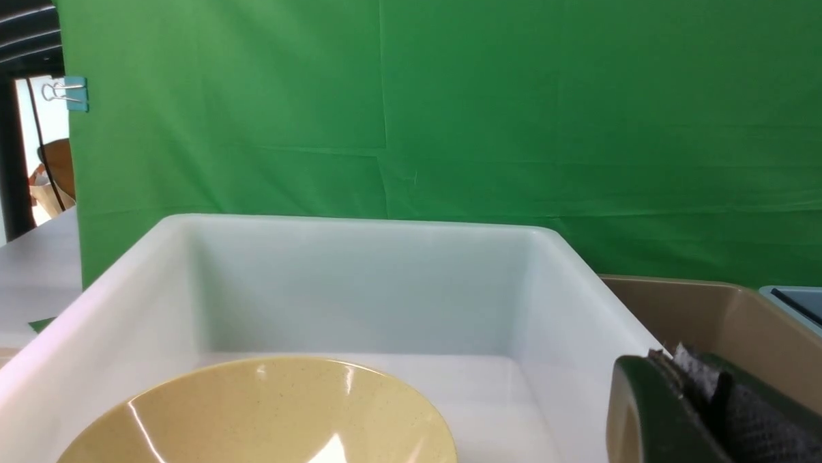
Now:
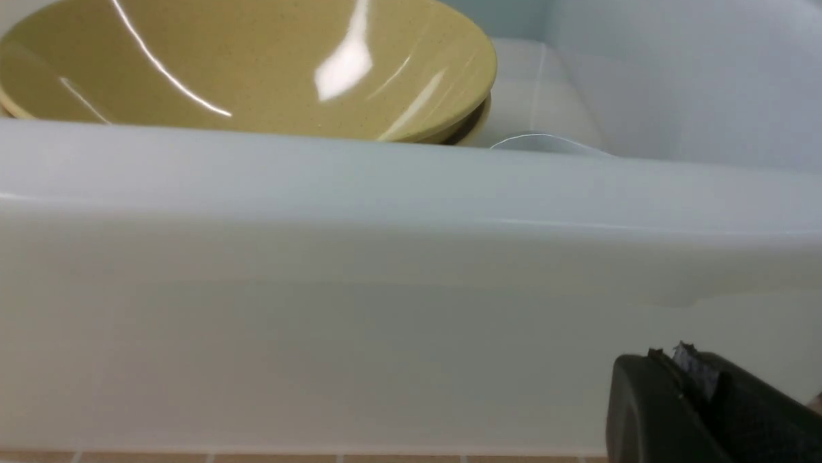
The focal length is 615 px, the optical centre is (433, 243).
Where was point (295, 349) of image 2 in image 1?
out of view
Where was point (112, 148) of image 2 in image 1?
out of view
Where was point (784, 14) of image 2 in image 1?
hidden
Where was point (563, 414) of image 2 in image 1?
out of view
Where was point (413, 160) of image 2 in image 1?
out of view
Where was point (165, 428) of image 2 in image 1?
out of view
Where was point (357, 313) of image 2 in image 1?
out of view
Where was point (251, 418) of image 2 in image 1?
out of view
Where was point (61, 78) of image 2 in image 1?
out of view
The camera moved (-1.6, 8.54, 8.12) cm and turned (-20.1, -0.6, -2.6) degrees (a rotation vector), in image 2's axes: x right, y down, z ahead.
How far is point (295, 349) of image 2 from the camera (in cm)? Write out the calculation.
Match in image 1: out of view, so can't triangulate
Estimated depth ≈ 18.3 cm
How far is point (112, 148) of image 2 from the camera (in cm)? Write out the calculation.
Match in image 1: out of view, so can't triangulate
Estimated depth ≈ 14.0 cm
